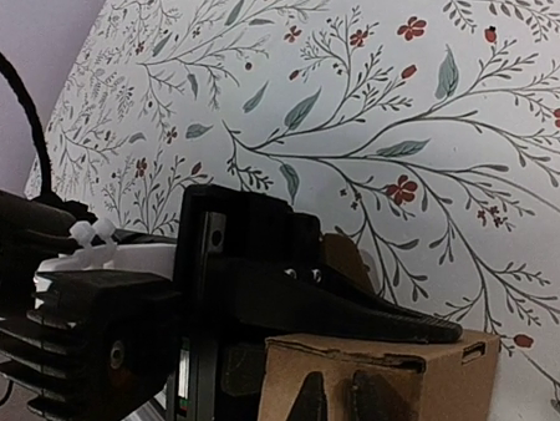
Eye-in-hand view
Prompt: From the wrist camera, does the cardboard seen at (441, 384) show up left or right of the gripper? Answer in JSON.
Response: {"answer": "right"}

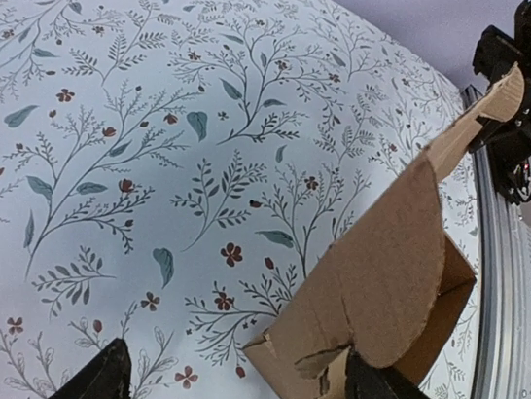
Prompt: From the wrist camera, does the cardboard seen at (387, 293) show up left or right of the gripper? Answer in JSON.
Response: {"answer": "right"}

